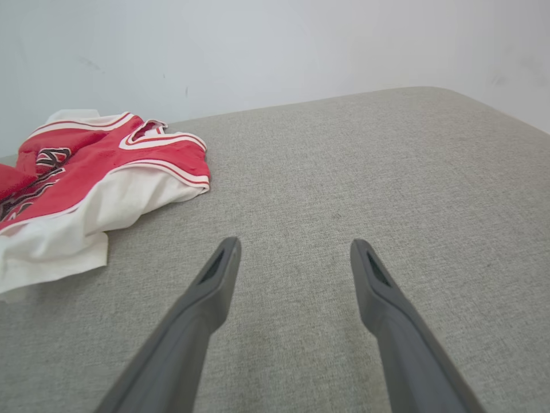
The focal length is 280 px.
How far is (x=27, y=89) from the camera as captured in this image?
549 mm

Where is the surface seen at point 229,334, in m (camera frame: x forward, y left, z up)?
(0.149, 0.024, -0.067)

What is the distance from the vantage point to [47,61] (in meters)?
0.53

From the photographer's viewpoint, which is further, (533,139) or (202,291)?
(533,139)

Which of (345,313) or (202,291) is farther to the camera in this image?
(345,313)

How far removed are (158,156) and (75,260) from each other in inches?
3.62

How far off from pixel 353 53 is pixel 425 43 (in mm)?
161

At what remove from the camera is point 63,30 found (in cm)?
50.0

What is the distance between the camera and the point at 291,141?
29.0cm

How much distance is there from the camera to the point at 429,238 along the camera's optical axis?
0.17 meters

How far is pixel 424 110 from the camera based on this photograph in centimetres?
33.1

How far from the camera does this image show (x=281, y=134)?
308 millimetres

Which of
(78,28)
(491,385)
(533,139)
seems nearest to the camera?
(491,385)

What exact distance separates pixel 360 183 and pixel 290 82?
442mm

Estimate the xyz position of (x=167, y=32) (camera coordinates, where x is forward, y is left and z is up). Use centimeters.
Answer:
(51.8, 19.7, 31.5)

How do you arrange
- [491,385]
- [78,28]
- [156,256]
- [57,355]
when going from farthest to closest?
[78,28], [156,256], [57,355], [491,385]

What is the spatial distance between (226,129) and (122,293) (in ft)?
0.73

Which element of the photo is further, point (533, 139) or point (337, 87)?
point (337, 87)

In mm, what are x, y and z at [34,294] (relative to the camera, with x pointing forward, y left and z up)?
(179, 149, -54)

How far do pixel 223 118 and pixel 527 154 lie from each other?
13.74 inches

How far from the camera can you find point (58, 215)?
0.576 feet

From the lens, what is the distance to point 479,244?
6.60 inches

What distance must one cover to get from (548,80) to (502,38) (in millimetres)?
209
